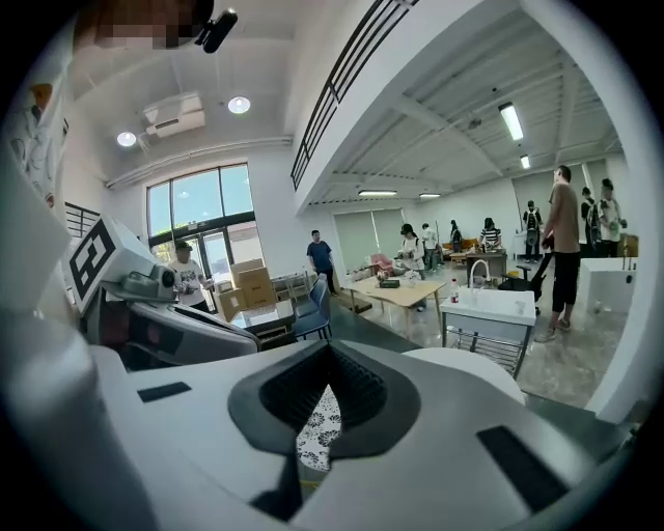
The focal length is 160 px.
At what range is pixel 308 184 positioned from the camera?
9.815 ft

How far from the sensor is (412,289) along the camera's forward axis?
176.1 centimetres

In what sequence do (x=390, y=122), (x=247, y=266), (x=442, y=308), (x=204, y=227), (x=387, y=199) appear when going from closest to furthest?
(x=442, y=308), (x=390, y=122), (x=247, y=266), (x=204, y=227), (x=387, y=199)

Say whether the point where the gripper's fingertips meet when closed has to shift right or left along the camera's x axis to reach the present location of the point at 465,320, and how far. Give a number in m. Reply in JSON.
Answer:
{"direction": "right", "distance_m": 1.016}

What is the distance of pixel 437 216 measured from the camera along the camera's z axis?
5.063m

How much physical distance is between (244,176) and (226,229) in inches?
67.75

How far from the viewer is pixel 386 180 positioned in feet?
12.108

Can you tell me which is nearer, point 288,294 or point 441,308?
point 441,308

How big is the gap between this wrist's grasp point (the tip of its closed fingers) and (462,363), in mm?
601

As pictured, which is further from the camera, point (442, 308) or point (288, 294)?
point (288, 294)

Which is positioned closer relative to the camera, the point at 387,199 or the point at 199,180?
the point at 199,180

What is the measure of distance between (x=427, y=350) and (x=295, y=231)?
4539 mm

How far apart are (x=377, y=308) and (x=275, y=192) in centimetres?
420.2

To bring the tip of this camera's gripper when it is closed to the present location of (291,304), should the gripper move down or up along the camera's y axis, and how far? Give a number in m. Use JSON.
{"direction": "down", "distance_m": 0.392}

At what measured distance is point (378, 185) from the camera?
153.77 inches

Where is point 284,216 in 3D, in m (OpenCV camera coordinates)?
(-1.394, -1.389, 4.468)

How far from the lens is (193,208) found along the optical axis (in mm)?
3606

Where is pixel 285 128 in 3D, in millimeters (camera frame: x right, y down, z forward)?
(-1278, -3772, 3496)

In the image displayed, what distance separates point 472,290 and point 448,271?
3.915 metres

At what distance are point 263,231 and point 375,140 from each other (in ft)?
11.910

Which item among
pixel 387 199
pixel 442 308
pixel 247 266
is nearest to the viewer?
pixel 442 308

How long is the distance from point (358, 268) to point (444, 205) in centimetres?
389.5

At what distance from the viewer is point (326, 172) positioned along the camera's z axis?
2.366m

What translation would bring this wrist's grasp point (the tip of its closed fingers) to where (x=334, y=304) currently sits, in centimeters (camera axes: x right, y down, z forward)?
(7.1, 84.4, 320.2)

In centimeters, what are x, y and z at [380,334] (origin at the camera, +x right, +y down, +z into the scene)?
(58.7, 86.7, 175.4)

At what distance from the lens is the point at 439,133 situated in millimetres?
1587

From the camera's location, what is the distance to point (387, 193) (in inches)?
149.98
